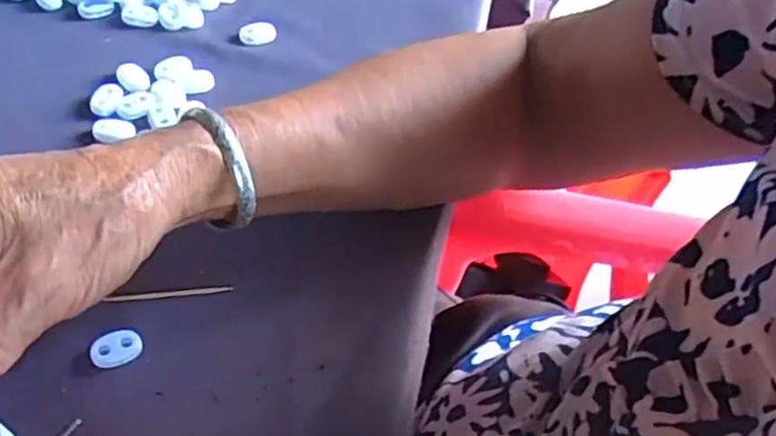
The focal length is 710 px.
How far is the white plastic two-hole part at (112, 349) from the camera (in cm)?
31.8
